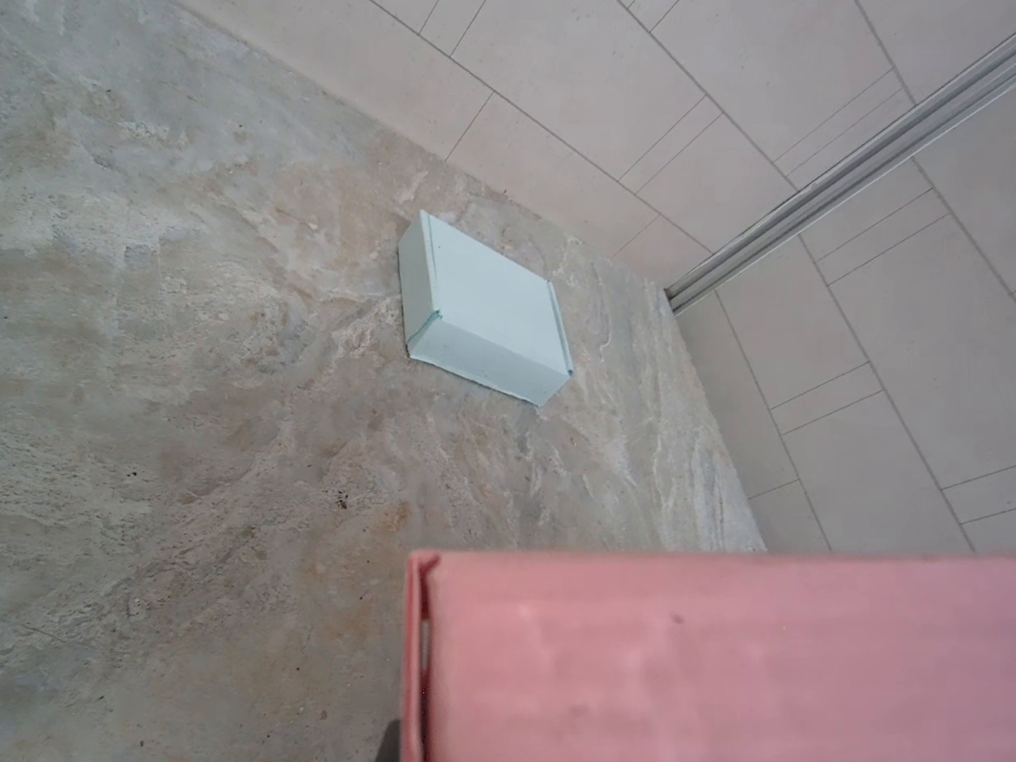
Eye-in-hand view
(1) Please tell me how long the light blue box is. I need it in mm. Roughly is fine. Answer in JSON.
Solution: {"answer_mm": 169}
(2) Estimate the camera's range to the light blue box. I need it in mm. Roughly is fine. Answer in JSON.
Solution: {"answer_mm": 431}
